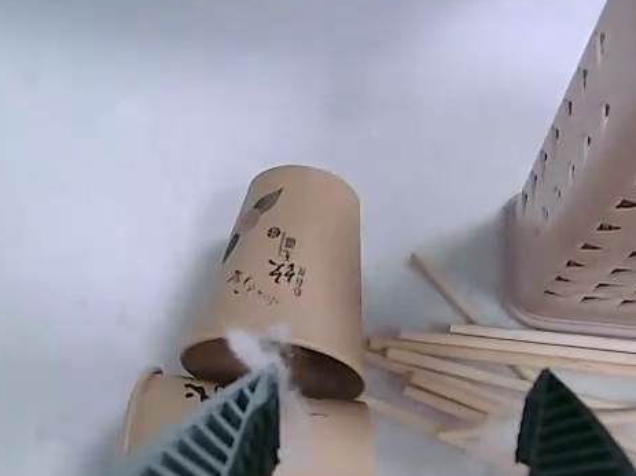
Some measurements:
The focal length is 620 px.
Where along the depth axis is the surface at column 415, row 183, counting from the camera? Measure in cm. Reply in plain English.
The surface at column 415, row 183 appears at a camera distance of 32.5 centimetres.
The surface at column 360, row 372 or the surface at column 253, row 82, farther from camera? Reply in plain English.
Measured from the camera, the farther of the surface at column 360, row 372 and the surface at column 253, row 82 is the surface at column 253, row 82.
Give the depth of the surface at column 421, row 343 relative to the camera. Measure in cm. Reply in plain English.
The distance from the camera to the surface at column 421, row 343 is 28.1 centimetres.
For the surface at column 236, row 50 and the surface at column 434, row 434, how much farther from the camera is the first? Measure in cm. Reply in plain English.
Measured from the camera, the surface at column 236, row 50 sits behind the surface at column 434, row 434 by 10.6 centimetres.
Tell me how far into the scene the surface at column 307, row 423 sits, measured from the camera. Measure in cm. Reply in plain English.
The z-distance from the camera to the surface at column 307, row 423 is 21.6 centimetres.
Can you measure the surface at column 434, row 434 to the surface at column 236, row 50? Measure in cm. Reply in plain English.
The distance from the surface at column 434, row 434 to the surface at column 236, row 50 is 24.4 centimetres.
